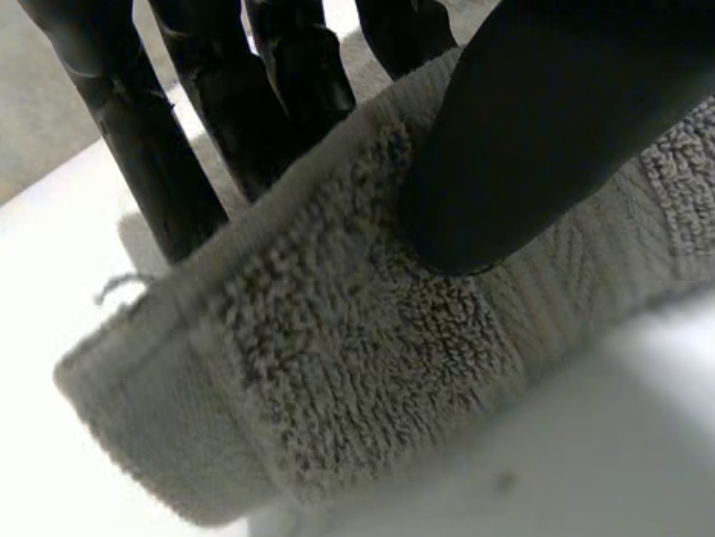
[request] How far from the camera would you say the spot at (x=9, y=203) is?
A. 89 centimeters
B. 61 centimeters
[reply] B. 61 centimeters
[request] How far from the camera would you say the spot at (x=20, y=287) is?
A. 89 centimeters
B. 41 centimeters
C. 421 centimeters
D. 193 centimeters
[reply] B. 41 centimeters
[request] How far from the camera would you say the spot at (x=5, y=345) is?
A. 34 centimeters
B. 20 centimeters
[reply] A. 34 centimeters
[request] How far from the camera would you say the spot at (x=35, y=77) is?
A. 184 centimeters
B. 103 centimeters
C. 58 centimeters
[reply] C. 58 centimeters
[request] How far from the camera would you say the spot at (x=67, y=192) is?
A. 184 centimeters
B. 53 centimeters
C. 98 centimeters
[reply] B. 53 centimeters
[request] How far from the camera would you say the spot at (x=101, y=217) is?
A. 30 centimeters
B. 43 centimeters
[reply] B. 43 centimeters
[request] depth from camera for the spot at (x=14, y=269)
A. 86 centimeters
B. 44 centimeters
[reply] B. 44 centimeters
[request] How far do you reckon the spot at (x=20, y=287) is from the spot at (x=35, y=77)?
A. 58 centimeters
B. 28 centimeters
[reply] B. 28 centimeters
